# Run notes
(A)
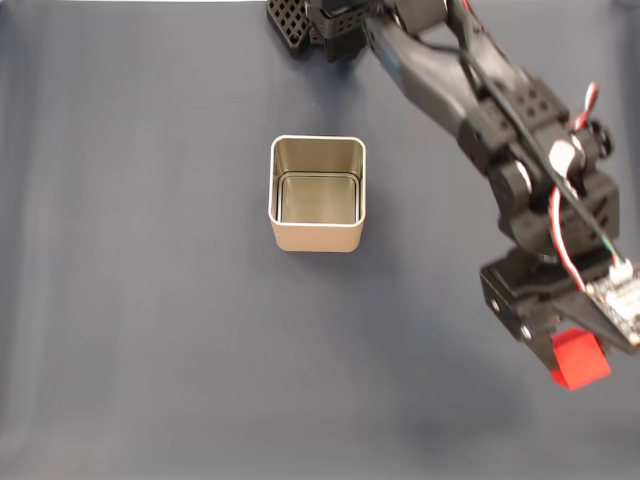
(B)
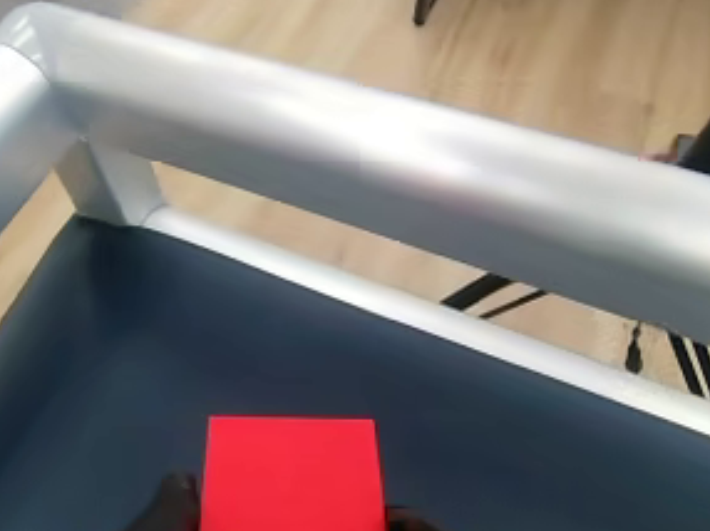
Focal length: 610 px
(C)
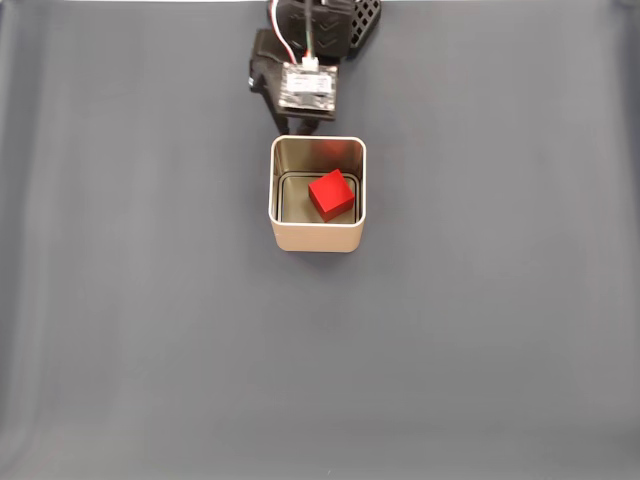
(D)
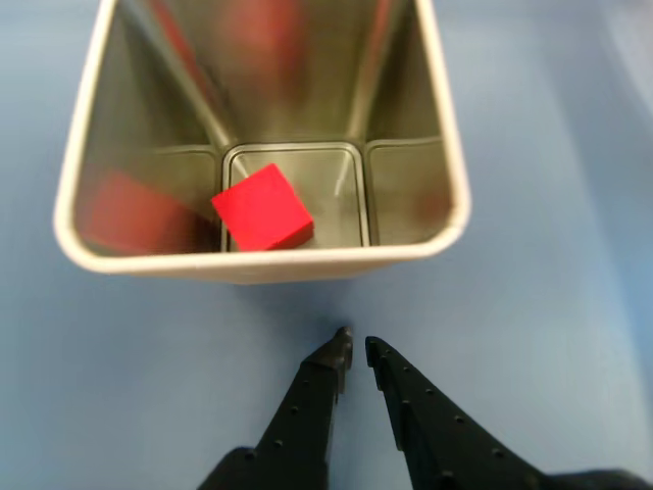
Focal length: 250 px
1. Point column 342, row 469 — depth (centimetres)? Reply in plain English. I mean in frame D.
I'd say 14.0 centimeters.
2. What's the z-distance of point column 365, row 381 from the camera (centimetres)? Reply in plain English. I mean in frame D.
It's about 14.5 centimeters away.
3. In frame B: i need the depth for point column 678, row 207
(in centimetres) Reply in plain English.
18.4 centimeters, roughly.
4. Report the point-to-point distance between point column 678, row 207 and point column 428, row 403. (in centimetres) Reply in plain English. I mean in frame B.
About 11.5 centimeters apart.
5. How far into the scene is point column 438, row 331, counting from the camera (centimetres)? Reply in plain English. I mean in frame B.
Around 26.6 centimeters.
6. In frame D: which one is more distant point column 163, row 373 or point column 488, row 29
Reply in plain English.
Point column 488, row 29 is the more distant one.
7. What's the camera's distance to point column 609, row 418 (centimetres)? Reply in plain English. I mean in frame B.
I'd estimate 25.7 centimeters.
